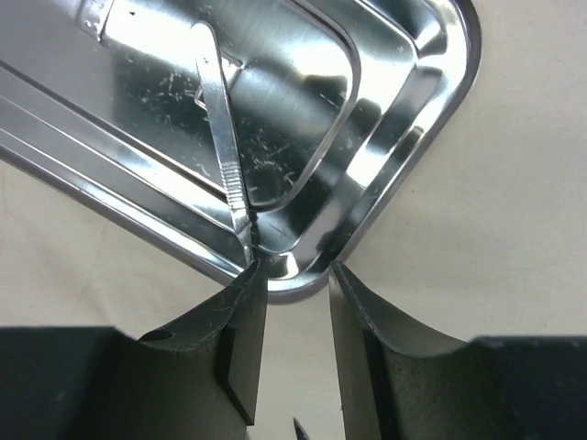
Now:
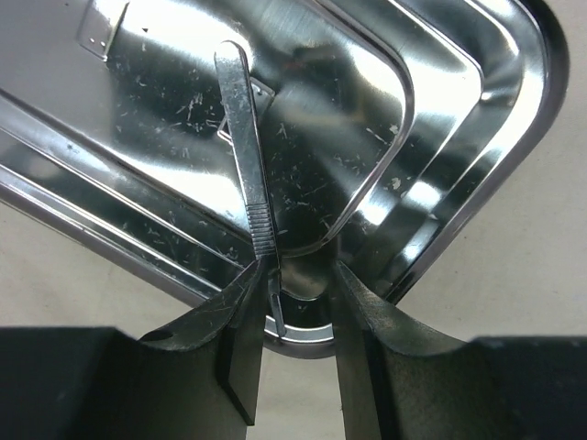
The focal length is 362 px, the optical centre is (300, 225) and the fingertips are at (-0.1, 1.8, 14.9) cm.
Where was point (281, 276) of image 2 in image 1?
[253, 230]
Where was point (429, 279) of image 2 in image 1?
[382, 230]
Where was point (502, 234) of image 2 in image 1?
[443, 187]
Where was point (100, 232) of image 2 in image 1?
[95, 193]
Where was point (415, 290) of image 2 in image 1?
[370, 241]
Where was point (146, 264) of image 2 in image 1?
[135, 221]
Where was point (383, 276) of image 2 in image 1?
[342, 227]
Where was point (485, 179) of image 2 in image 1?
[422, 137]
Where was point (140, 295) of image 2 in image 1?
[130, 251]
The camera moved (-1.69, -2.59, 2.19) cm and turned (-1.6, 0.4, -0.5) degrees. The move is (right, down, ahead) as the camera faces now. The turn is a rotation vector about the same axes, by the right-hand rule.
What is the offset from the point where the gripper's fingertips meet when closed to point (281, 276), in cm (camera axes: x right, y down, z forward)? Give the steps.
In image 1: (253, 230)
Lens distortion: small
Corrected for the turn = (253, 230) rotated by (1.6, -0.4, 0.5) degrees = (250, 219)
Disparity in y = 219 - 276 = -57 px
Pixels from centre = 219 - 225 = -6 px
Depth = (focal length * move down - pixels from centre * move ahead) / disparity = (362 * (-2.59) - (-6) * 2.19) / (-57) = (-937.58 - (-13.14)) / (-57) = -924.44 / (-57) = 16.2 cm
Right of the camera = (x - centre x) * depth / focal length = (281 - 300) * 16.2 / 362 = -0.9 cm
Down from the camera = (y - centre y) * depth / focal length = (276 - 225) * 16.2 / 362 = 2.3 cm
Offset = (right, down, depth) - fingertips = (-0.9, 2.3, 16.2) - (-0.1, 1.8, 14.9) = (-0.8, 0.5, 1.3) cm
If I closed now, would that point be between the fingertips? maybe
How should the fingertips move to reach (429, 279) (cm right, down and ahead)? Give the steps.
In image 1: (382, 230)
Lens distortion: small
Corrected for the turn = (382, 230) rotated by (1.6, -0.4, 0.5) degrees = (379, 221)
Disparity in y = 221 - 279 = -58 px
Pixels from centre = 221 - 225 = -4 px
Depth = (focal length * move down - pixels from centre * move ahead) / disparity = (362 * (-2.59) - (-4) * 2.19) / (-58) = (-937.58 - (-8.76)) / (-58) = -928.82 / (-58) = 16.0 cm
Right of the camera = (x - centre x) * depth / focal length = (429 - 300) * 16.0 / 362 = 5.7 cm
Down from the camera = (y - centre y) * depth / focal length = (279 - 225) * 16.0 / 362 = 2.4 cm
Offset = (right, down, depth) - fingertips = (5.7, 2.4, 16.0) - (-0.1, 1.8, 14.9) = (5.8, 0.6, 1.1) cm
If I closed now, would that point be between the fingertips? no
